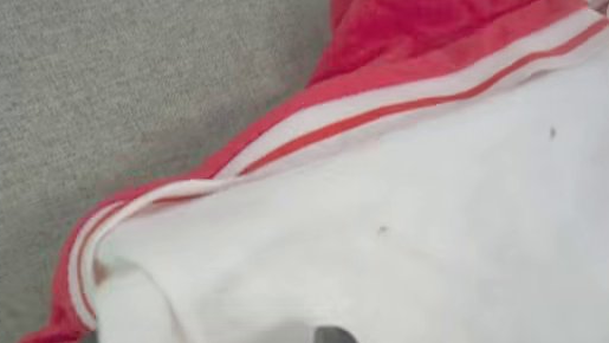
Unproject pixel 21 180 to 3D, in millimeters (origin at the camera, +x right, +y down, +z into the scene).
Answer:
(-83, 2, 163)

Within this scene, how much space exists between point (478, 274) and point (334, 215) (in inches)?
1.35

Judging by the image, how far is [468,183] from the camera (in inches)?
5.24

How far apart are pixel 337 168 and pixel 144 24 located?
0.348ft

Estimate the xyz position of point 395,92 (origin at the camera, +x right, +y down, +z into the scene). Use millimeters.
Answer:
(21, -18, 147)

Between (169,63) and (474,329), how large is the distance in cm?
12.7

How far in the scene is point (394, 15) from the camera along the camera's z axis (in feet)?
0.581

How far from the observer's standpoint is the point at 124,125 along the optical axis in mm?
180

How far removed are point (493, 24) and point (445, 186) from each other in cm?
5.7

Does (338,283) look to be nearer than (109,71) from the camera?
Yes

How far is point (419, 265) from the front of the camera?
0.123 m

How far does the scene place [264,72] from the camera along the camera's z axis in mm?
203

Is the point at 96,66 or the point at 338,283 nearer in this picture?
the point at 338,283

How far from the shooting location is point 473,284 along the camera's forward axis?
0.126m

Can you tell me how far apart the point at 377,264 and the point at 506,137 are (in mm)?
45

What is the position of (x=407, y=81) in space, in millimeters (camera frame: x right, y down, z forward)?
(24, -22, 150)

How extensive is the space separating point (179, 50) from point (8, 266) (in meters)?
0.090

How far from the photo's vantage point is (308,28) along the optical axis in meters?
0.216

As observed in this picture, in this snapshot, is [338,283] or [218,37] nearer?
[338,283]

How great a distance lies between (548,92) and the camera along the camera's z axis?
15.0 centimetres

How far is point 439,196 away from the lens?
0.130 meters
